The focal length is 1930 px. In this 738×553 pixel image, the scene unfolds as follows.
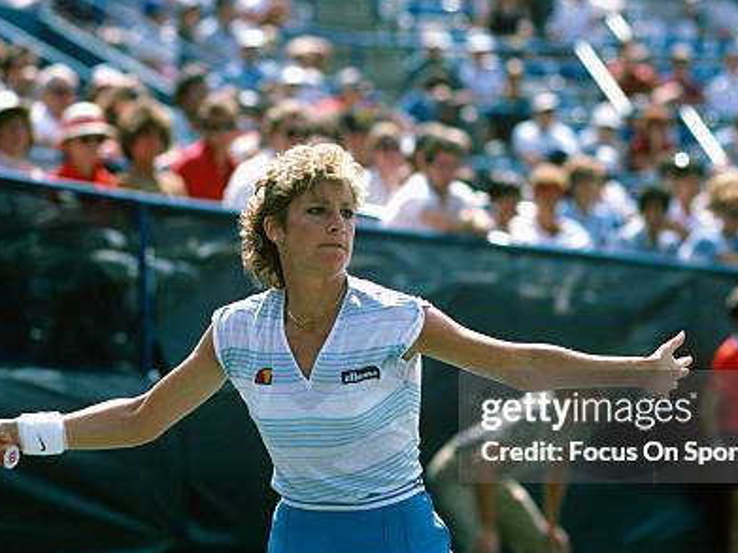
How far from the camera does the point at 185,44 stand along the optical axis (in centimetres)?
1462

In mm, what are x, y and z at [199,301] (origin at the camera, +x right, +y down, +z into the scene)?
(-685, 99, 7795)

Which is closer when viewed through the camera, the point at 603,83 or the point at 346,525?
the point at 346,525

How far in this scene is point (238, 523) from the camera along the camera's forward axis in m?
7.75

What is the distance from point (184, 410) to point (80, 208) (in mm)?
3095

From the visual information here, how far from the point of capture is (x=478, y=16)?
1625 centimetres

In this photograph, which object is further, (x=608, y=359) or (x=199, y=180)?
(x=199, y=180)

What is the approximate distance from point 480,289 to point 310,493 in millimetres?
4009

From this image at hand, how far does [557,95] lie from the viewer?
615 inches

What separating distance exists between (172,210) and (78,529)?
4.34ft

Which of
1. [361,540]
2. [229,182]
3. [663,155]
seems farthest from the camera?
[663,155]

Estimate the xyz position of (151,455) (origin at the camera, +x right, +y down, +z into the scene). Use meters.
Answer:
(-0.85, 0.70, 7.56)

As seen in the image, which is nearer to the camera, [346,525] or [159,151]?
[346,525]

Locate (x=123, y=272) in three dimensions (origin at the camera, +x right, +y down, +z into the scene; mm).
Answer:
(-977, -15, 7697)

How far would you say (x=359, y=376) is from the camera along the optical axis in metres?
4.42

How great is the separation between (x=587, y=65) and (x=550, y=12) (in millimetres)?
1318

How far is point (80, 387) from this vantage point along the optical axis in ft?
24.5

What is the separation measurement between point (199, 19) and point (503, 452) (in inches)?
291

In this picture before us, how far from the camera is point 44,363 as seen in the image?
7.52m

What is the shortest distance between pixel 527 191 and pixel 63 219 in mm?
5433

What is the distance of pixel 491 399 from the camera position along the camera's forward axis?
8147 millimetres

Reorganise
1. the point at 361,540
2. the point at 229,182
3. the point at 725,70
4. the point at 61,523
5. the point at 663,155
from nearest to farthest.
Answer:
the point at 361,540 < the point at 61,523 < the point at 229,182 < the point at 663,155 < the point at 725,70

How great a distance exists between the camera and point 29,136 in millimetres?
8567
